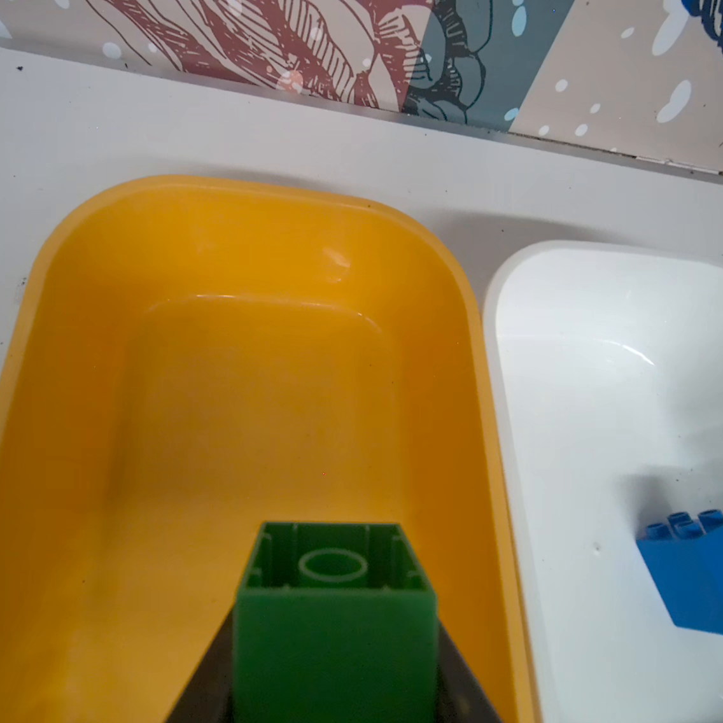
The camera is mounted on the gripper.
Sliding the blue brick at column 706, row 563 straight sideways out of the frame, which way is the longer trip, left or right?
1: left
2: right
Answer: 1
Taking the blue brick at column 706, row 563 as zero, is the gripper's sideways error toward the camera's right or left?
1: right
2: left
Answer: 2
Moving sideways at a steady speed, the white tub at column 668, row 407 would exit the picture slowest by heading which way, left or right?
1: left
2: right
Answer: 1
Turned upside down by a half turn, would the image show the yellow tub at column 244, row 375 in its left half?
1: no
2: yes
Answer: 1
